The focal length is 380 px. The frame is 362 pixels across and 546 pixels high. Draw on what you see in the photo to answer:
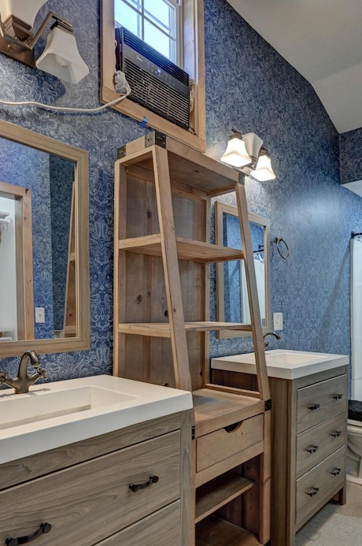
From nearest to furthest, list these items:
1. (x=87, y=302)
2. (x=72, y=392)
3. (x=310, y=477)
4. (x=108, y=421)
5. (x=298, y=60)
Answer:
(x=108, y=421) → (x=72, y=392) → (x=87, y=302) → (x=310, y=477) → (x=298, y=60)

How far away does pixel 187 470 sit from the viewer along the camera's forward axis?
117 cm

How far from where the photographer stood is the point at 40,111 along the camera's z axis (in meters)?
1.41

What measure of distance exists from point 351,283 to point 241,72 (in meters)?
2.27

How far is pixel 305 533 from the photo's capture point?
6.18 ft

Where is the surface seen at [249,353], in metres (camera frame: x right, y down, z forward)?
(0.42, 0.49, 2.29)

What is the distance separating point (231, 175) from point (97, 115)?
25.3 inches

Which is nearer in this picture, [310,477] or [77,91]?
[77,91]

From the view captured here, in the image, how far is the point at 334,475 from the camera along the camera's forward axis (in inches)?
81.3

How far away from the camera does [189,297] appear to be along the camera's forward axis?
6.34ft

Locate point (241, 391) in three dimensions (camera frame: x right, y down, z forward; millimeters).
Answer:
(282, 556, 1741)

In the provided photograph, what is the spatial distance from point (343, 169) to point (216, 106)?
1931 millimetres

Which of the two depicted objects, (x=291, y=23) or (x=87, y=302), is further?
(x=291, y=23)

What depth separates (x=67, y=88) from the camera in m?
1.50

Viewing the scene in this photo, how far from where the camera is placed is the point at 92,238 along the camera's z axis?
1.54 m

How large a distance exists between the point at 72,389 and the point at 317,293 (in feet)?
7.92

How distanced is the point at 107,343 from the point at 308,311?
6.39 ft

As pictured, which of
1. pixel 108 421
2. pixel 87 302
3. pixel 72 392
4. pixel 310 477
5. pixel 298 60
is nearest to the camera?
pixel 108 421

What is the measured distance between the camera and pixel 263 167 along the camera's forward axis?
2.38 meters

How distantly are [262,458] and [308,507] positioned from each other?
479mm

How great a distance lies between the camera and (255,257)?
7.91 ft

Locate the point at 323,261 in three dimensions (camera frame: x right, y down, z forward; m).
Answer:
(1.21, -0.09, 3.26)

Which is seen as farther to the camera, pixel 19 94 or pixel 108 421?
pixel 19 94
